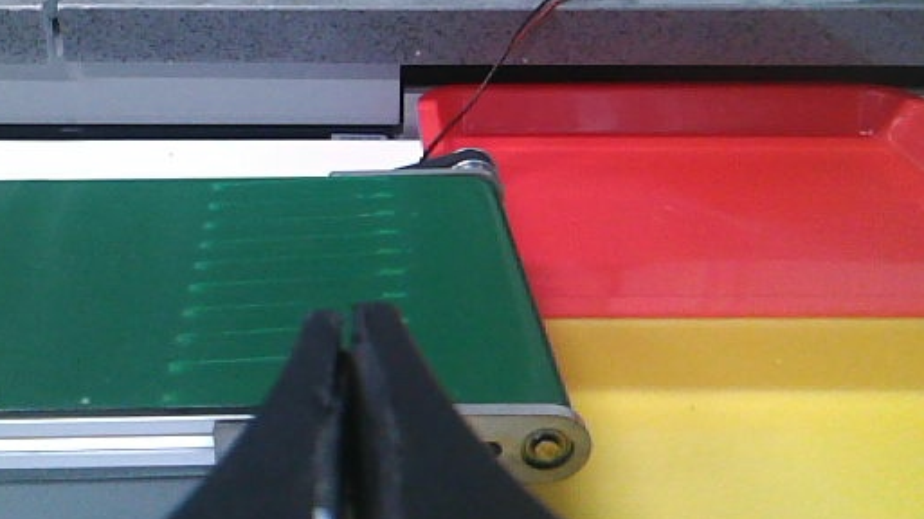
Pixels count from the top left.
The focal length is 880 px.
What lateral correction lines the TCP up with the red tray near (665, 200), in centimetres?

Right by 18.1 centimetres.

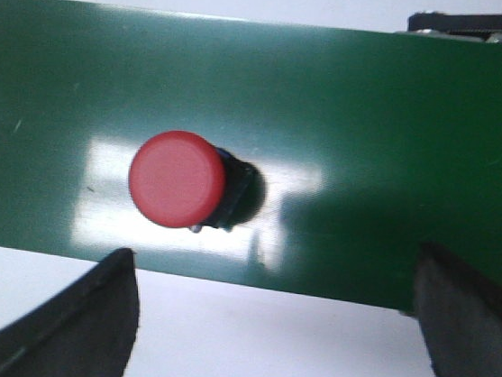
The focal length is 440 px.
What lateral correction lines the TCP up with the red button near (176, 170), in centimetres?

Left by 3.6 centimetres.

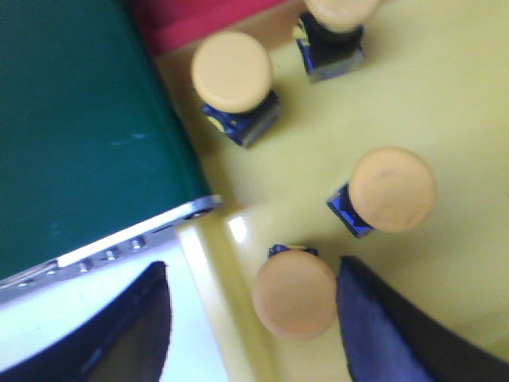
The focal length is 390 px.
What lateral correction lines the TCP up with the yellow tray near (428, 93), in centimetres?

Right by 11.1 centimetres.

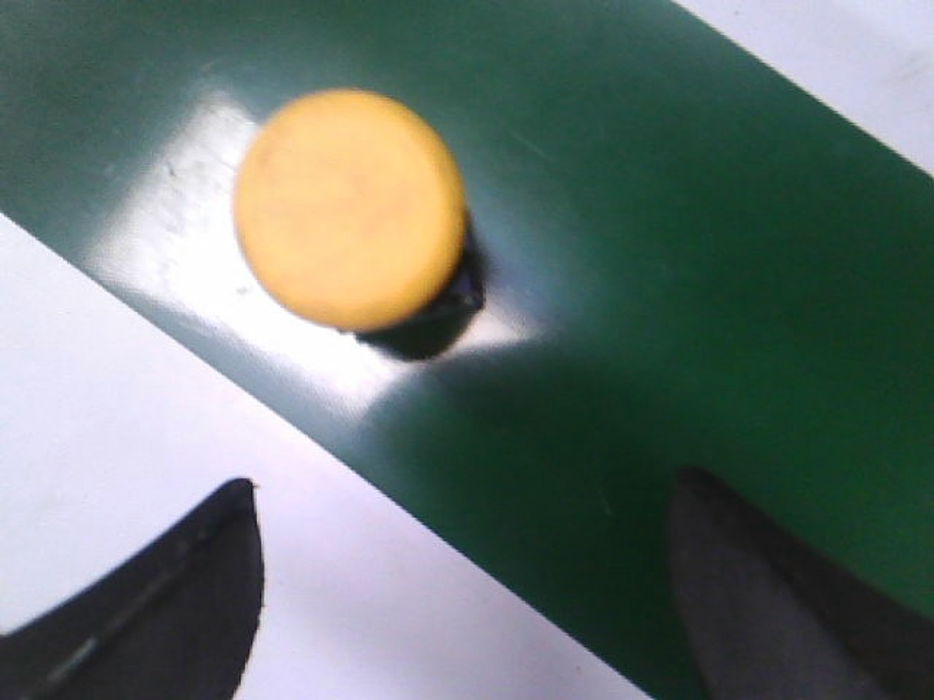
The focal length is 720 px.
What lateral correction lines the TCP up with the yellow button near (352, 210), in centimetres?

Left by 1.8 centimetres.

